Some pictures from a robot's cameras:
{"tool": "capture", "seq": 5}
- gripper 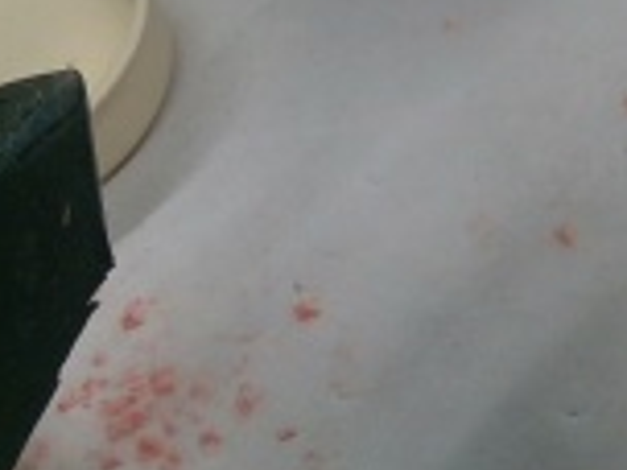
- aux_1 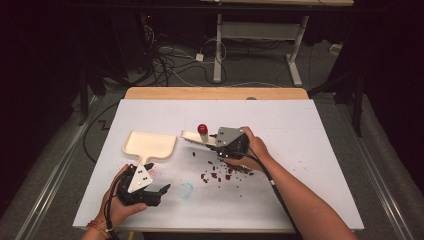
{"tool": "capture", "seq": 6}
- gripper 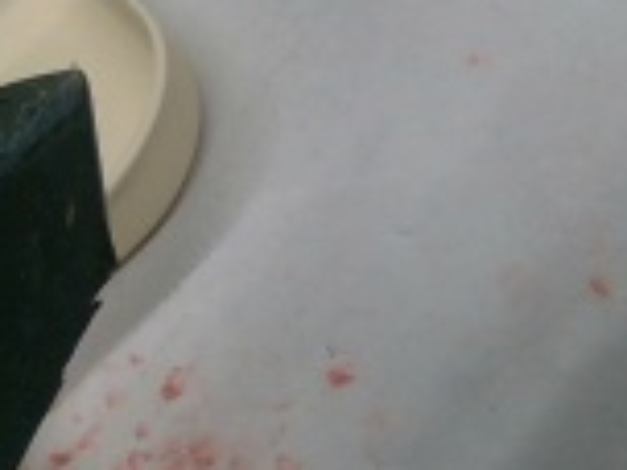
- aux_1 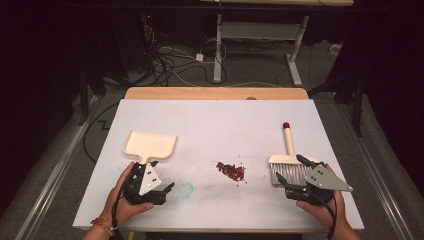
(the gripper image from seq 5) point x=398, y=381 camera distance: 0.146 meters.
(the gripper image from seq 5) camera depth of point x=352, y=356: 0.151 meters.
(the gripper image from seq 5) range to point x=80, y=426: 0.159 meters.
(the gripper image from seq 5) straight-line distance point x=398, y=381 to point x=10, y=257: 0.078 meters.
